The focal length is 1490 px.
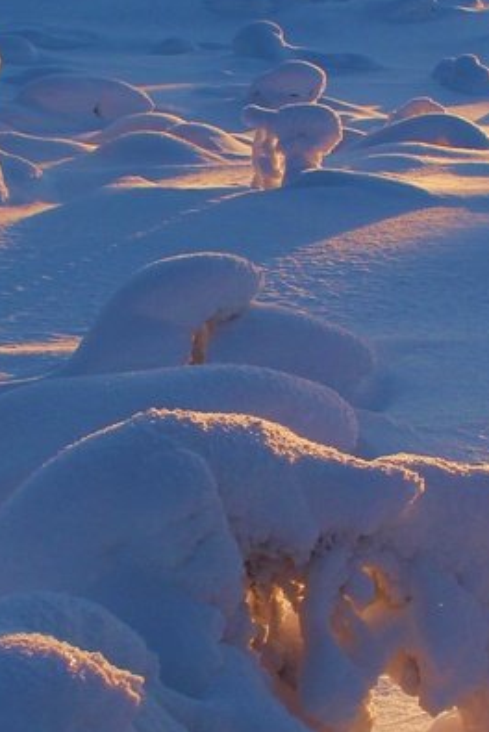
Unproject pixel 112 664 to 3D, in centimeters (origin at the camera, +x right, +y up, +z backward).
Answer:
(-17, -38, -191)

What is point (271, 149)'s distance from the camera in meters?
9.72

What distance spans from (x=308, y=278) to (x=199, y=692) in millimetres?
5220

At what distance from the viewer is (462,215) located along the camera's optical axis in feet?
28.2

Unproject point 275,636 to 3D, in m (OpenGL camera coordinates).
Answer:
(0.05, -0.46, -2.54)

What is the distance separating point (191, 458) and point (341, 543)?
0.33 metres

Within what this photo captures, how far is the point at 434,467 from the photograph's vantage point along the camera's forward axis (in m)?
2.67

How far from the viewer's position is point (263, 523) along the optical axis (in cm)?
239

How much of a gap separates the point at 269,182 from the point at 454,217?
1.57 m

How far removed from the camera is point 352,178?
8999 millimetres

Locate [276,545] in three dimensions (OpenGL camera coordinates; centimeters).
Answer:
(5, -29, -241)

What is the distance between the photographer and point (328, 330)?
16.4ft

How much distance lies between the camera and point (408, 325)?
6.43 m

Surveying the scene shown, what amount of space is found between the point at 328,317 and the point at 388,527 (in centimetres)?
399

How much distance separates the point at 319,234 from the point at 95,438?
5858mm

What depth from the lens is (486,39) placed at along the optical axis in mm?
25027

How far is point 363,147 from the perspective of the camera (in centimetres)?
1210
